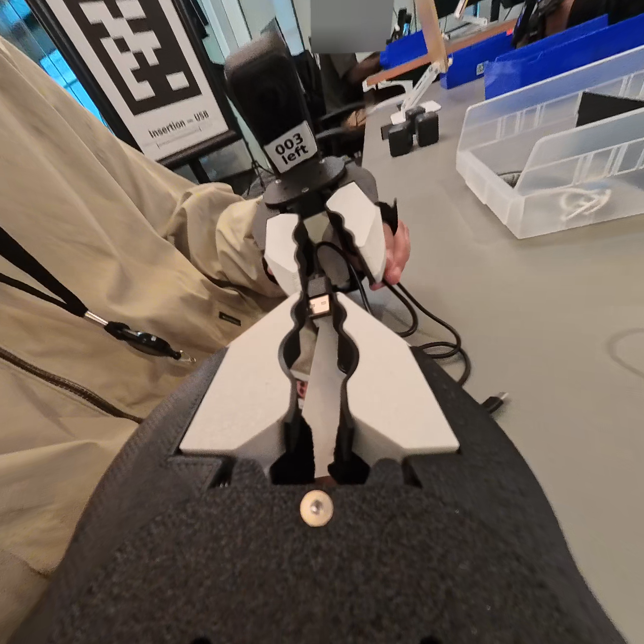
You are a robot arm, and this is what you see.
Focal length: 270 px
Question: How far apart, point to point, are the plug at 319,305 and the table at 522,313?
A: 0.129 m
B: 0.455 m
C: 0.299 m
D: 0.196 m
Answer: D

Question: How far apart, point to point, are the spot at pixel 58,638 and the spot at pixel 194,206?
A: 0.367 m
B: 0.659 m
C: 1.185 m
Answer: A

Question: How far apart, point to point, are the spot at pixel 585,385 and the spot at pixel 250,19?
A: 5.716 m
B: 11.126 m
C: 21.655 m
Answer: A

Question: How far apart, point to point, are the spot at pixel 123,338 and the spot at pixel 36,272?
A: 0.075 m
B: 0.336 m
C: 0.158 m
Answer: A

